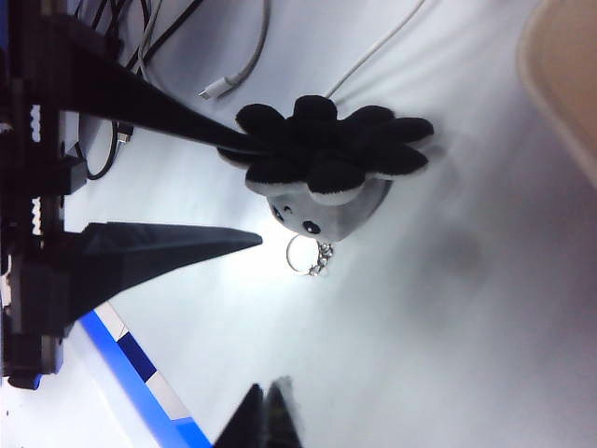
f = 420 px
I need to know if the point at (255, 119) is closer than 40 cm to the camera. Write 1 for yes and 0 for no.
1
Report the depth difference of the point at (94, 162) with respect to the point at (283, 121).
Looks like 20.4 cm.
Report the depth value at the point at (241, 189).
The depth is 28.3 cm.
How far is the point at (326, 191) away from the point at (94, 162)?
They're about 32.8 cm apart.
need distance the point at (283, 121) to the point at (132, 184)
Best guess: 21.0 cm.
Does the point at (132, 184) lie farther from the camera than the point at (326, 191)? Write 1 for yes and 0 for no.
1
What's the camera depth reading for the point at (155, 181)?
About 34.6 cm from the camera.
